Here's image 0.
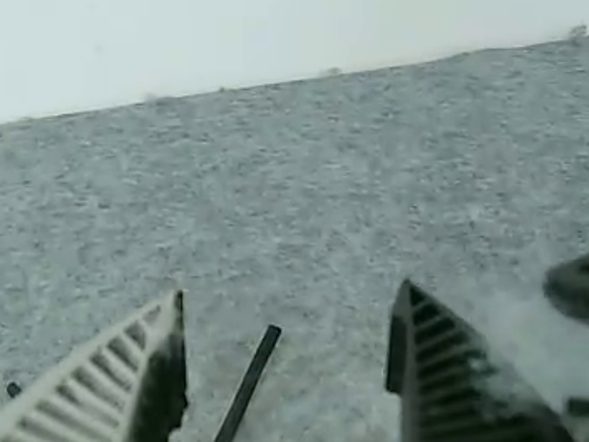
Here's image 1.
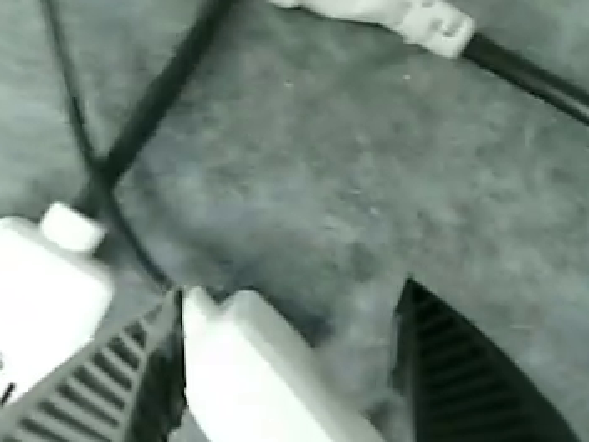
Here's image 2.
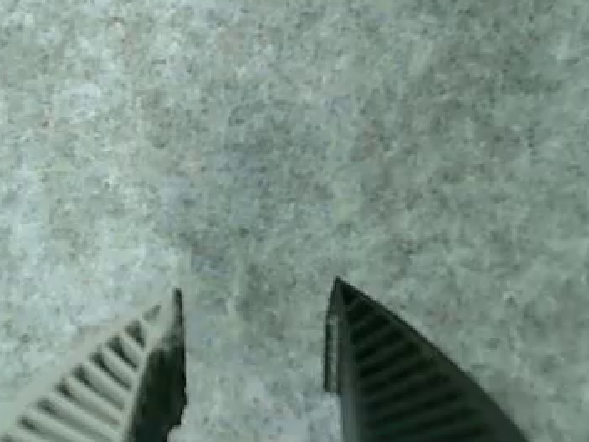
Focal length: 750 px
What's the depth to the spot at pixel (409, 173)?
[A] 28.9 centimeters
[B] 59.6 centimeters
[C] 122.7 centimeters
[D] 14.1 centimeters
[D] 14.1 centimeters
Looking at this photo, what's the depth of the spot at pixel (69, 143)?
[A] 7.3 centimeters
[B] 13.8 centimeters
[B] 13.8 centimeters
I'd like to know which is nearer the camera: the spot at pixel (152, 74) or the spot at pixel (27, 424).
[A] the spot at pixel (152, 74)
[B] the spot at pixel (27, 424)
[B] the spot at pixel (27, 424)
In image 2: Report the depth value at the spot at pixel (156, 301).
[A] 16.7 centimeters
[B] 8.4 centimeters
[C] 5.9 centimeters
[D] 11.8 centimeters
[D] 11.8 centimeters
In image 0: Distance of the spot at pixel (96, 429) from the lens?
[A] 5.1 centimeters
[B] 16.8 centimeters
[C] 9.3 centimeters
[C] 9.3 centimeters
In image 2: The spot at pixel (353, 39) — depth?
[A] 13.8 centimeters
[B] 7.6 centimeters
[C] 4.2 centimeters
[A] 13.8 centimeters
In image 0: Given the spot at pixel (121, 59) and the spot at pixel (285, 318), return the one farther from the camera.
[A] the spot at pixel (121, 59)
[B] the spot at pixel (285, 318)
[A] the spot at pixel (121, 59)
